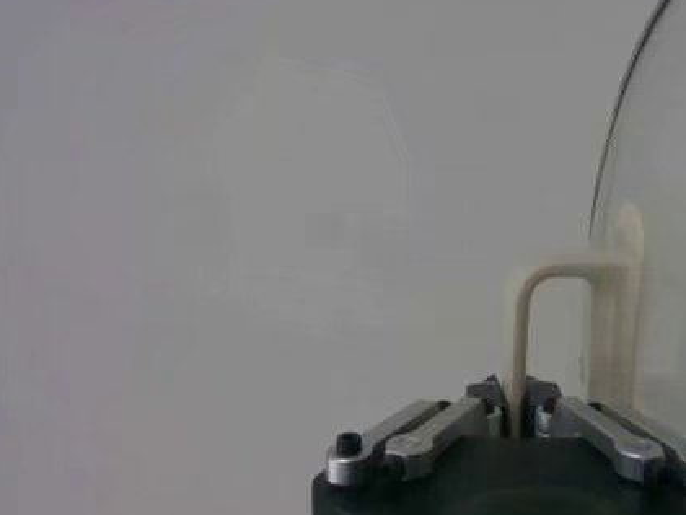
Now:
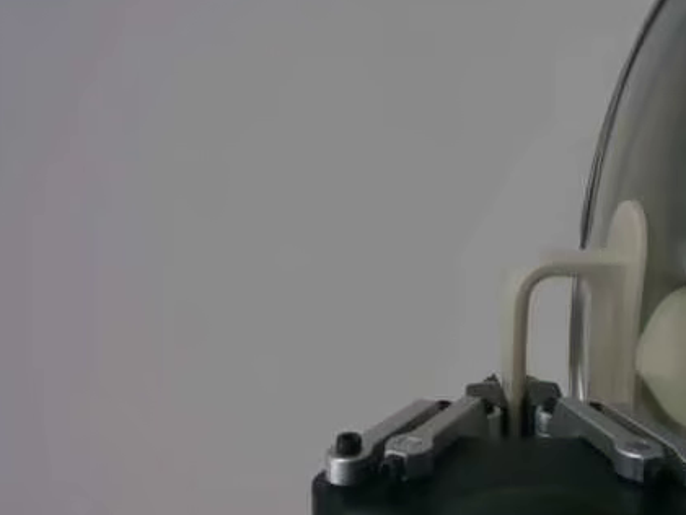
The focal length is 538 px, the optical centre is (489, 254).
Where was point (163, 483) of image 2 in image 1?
[269, 158]
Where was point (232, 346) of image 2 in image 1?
[339, 5]
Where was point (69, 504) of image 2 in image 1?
[184, 170]
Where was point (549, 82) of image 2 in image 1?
out of view
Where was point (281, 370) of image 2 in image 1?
[390, 39]
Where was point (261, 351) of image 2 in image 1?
[370, 13]
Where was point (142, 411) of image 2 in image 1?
[248, 76]
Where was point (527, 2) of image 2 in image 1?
out of view
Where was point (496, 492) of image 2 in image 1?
on the gripper
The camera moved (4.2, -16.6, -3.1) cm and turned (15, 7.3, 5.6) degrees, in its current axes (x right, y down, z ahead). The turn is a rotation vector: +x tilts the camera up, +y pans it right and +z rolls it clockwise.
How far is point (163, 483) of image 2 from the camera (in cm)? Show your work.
In image 1: (269, 158)
Lens distortion: small
Corrected for the turn = (269, 158) rotated by (-15, -7.3, -5.6) degrees = (184, 325)
Parallax in y = 325 - 483 = -158 px
Pixels from centre = 325 - 254 = 71 px
Depth = (focal length * move down - pixels from centre * move ahead) / parallax = (538 * (-16.6) - 71 * (-3.1)) / (-158) = (-8930.8 - (-220.1)) / (-158) = -8710.7 / (-158) = 55.1 cm
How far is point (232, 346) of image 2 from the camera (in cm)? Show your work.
In image 1: (339, 5)
Lens distortion: small
Corrected for the turn = (339, 5) rotated by (-15, -7.3, -5.6) degrees = (260, 172)
Parallax in y = 172 - 346 = -174 px
Pixels from centre = 172 - 254 = -82 px
Depth = (focal length * move down - pixels from centre * move ahead) / parallax = (538 * (-16.6) - (-82) * (-3.1)) / (-174) = (-8930.8 - 254.2) / (-174) = -9185 / (-174) = 52.8 cm
